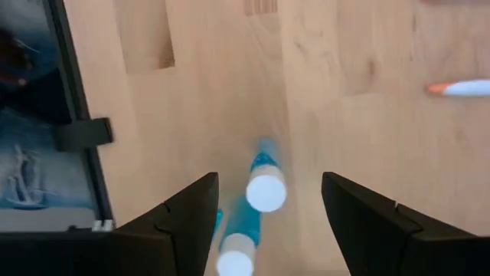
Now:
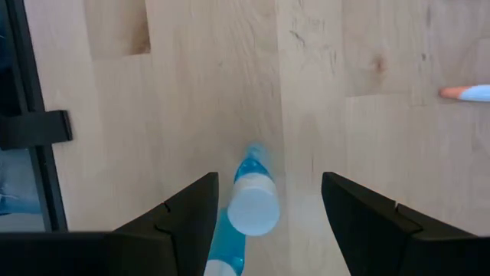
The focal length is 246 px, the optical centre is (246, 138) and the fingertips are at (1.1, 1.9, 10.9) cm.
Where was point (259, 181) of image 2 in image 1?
[270, 171]
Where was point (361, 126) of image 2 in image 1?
[357, 122]
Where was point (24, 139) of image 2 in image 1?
[73, 143]
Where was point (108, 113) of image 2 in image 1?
[142, 118]
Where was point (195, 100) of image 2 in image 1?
[214, 105]
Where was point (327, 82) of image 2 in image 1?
[326, 84]
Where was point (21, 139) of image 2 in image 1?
[70, 143]
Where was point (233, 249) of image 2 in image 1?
[251, 224]
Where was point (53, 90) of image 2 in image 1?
[96, 101]
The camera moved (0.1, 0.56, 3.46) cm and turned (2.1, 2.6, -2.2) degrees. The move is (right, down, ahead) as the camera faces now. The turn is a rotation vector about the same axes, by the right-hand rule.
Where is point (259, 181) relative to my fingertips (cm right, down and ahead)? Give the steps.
Same point in image 1: (270, 171)
Lens distortion: small
With the camera's turn undone = (270, 171) rotated by (-2.1, -2.6, 2.2) degrees = (257, 181)
Disparity in x = 257 - 259 = -2 px, too small to triangulate
Depth ≈ 11.7 cm
Right of the camera = (x - centre x) × depth / focal length = (259 - 246) × 11.7 / 246 = 0.6 cm
Down from the camera = (y - centre y) × depth / focal length = (181 - 138) × 11.7 / 246 = 2.0 cm
From the fingertips = (right, down, depth) - fingertips = (0.6, 2.0, 11.7) - (1.1, 1.9, 10.9) = (-0.5, 0.1, 0.8) cm
Would closing now pinch that exact spot? maybe
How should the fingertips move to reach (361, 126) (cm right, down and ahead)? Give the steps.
Same point in image 1: (357, 122)
Lens distortion: small
With the camera's turn undone = (357, 122) rotated by (-2.1, -2.6, 2.2) degrees = (344, 135)
Disparity in x = 344 - 361 = -17 px
Pixels from centre = 344 - 246 = 98 px
Depth = (focal length × move right - pixels from centre × move ahead) / disparity = (246 × 0.1 - 98 × 3.46) / (-17) = (24.6 - 339.08) / (-17) = -314.48 / (-17) = 18.5 cm
Right of the camera ≈ 8.8 cm
Down from the camera ≈ -0.9 cm
From the fingertips = (right, down, depth) - fingertips = (8.8, -0.9, 18.5) - (1.1, 1.9, 10.9) = (7.7, -2.8, 7.6) cm
Would closing now pinch that exact spot? no
